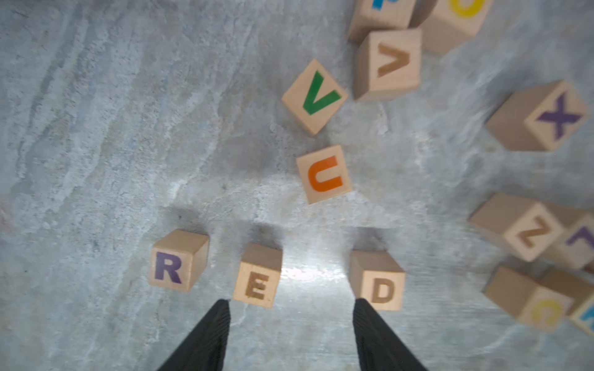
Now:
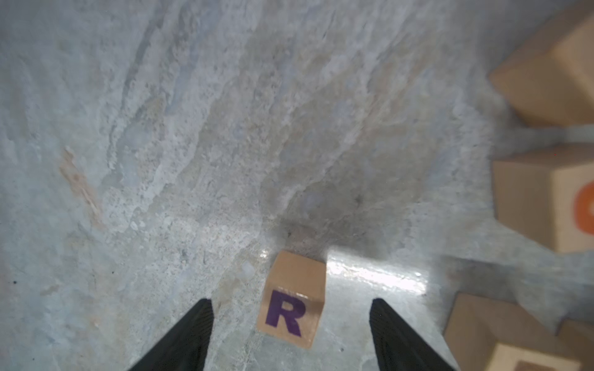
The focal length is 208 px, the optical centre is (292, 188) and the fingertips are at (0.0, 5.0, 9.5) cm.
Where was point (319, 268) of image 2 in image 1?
[200, 237]
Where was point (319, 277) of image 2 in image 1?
[198, 242]
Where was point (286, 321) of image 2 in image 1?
[169, 274]
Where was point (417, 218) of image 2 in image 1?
[262, 196]
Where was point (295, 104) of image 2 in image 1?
[172, 123]
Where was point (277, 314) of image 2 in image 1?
[162, 270]
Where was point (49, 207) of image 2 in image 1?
out of view
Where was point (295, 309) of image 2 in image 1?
[174, 263]
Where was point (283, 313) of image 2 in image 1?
[166, 268]
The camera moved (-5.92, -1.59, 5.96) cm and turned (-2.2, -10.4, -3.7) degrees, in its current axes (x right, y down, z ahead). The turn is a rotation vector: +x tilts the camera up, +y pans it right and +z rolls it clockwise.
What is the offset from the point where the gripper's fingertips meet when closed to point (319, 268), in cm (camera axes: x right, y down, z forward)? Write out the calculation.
In image 1: (200, 237)
Lens distortion: small
Corrected for the turn = (200, 237) rotated by (2.2, 10.4, 3.7) degrees = (240, 221)
Disparity in x = 240 - 319 = -79 px
Pixels from centre = 240 - 292 = -52 px
Depth = (focal length * move right - pixels from centre * move ahead) / disparity = (208 * (-5.92) - (-52) * 5.96) / (-79) = (-1231.36 - (-309.92)) / (-79) = -921.44 / (-79) = 11.7 cm
Right of the camera: about 1.5 cm
Down from the camera: about 4.2 cm
From the fingertips = (right, down, depth) - fingertips = (1.5, 4.2, 11.7) - (0.0, 5.0, 9.5) = (1.5, -0.8, 2.2) cm
Would closing now pinch that exact spot? no
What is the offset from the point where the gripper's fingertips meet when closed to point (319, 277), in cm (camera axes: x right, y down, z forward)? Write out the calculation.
In image 1: (198, 242)
Lens distortion: small
Corrected for the turn = (198, 242) rotated by (2.2, 10.4, 3.7) degrees = (238, 226)
Disparity in x = 238 - 319 = -81 px
Pixels from centre = 238 - 292 = -54 px
Depth = (focal length * move right - pixels from centre * move ahead) / disparity = (208 * (-5.92) - (-54) * 5.96) / (-81) = (-1231.36 - (-321.84)) / (-81) = -909.52 / (-81) = 11.2 cm
Right of the camera: about 1.5 cm
Down from the camera: about 4.5 cm
From the fingertips = (right, down, depth) - fingertips = (1.5, 4.5, 11.2) - (0.0, 5.0, 9.5) = (1.5, -0.5, 1.7) cm
Would closing now pinch that exact spot? no
